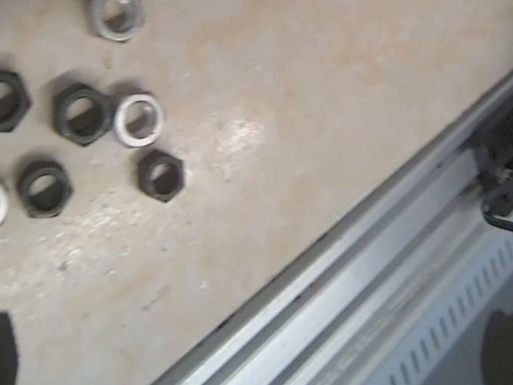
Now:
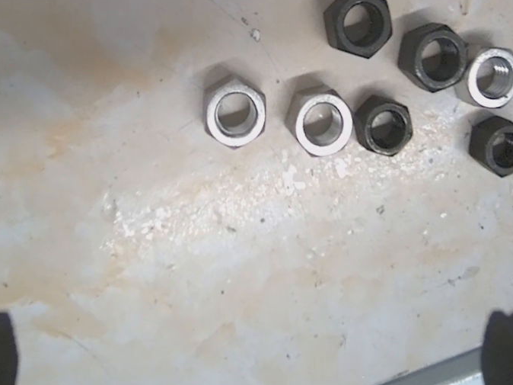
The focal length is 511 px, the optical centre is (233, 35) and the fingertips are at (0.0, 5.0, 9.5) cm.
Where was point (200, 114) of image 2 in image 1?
out of view
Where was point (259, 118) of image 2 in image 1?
out of view
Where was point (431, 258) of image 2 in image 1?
[122, 294]
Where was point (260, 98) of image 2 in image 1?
out of view
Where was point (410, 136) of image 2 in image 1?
[72, 192]
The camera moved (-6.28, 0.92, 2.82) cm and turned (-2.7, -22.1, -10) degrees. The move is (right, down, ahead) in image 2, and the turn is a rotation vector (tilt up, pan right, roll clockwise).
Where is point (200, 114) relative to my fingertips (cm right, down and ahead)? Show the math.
In image 1: out of view, so can't triangulate
Depth by eye ~ 20.5 cm
Right of the camera ~ -1.3 cm
Down from the camera ~ 2.9 cm
From the fingertips = (right, down, depth) - fingertips = (-1.3, 2.9, 20.5) - (0.0, 5.0, 9.5) = (-1.3, -2.1, 11.0) cm
Between the fingers? no
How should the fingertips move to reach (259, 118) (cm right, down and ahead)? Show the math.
In image 1: out of view, so can't triangulate
Depth by eye ~ 19.8 cm
Right of the camera ~ 1.0 cm
Down from the camera ~ 3.0 cm
From the fingertips = (right, down, depth) - fingertips = (1.0, 3.0, 19.8) - (0.0, 5.0, 9.5) = (1.0, -2.0, 10.3) cm
Between the fingers? no
